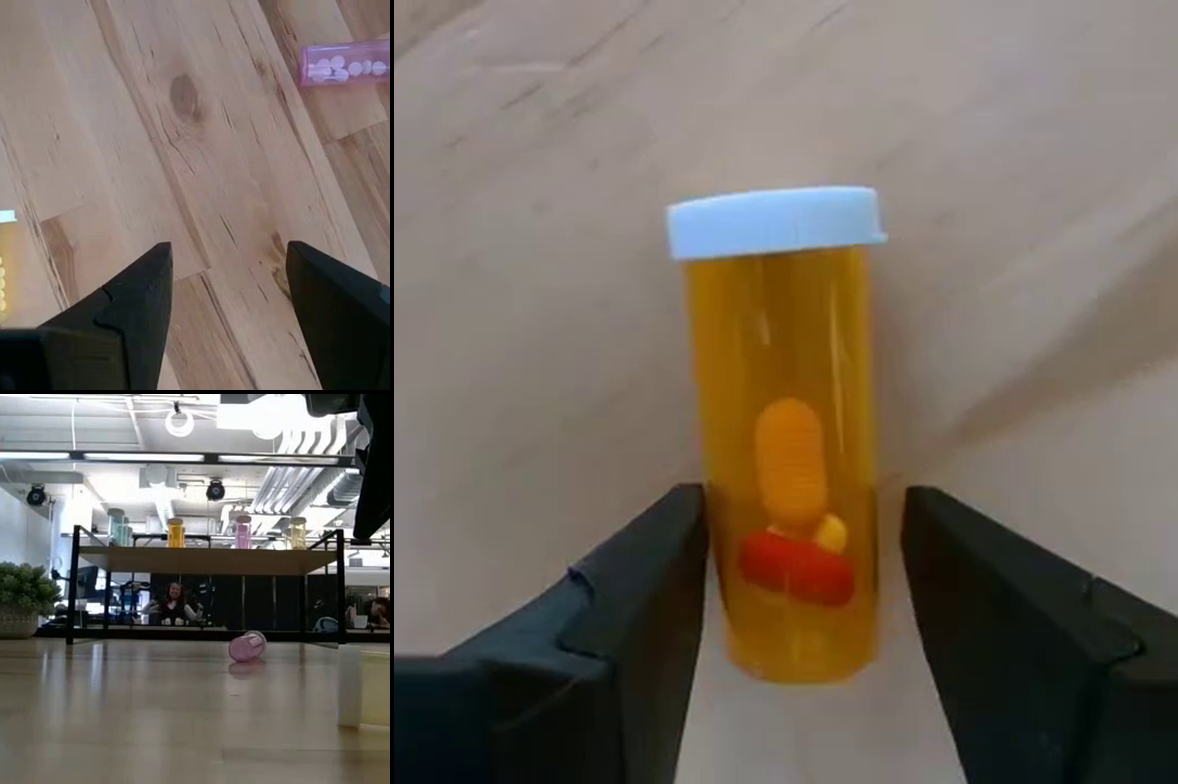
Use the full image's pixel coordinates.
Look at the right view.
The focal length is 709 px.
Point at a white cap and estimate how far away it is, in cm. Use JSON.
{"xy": [775, 223], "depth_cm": 8.2}
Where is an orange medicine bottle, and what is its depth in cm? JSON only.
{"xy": [782, 445], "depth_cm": 9.2}
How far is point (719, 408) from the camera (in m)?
0.094
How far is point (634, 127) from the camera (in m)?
0.103
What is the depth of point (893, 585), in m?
0.115
